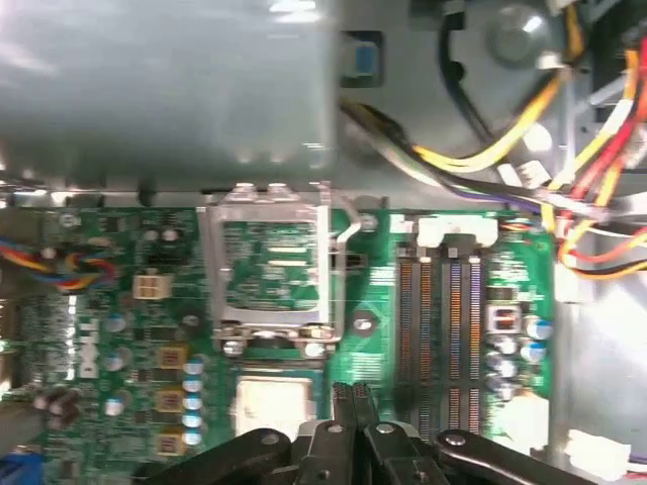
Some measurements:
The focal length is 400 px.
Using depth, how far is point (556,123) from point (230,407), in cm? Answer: The distance is about 19.4 centimetres.
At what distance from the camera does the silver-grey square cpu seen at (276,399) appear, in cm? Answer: I'd estimate 16.8 centimetres.
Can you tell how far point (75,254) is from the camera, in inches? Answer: It's 6.3 inches away.
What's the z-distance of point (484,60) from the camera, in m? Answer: It's 0.183 metres away.
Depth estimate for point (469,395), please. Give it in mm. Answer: Approximately 166 millimetres.
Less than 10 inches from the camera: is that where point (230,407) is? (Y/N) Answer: Y
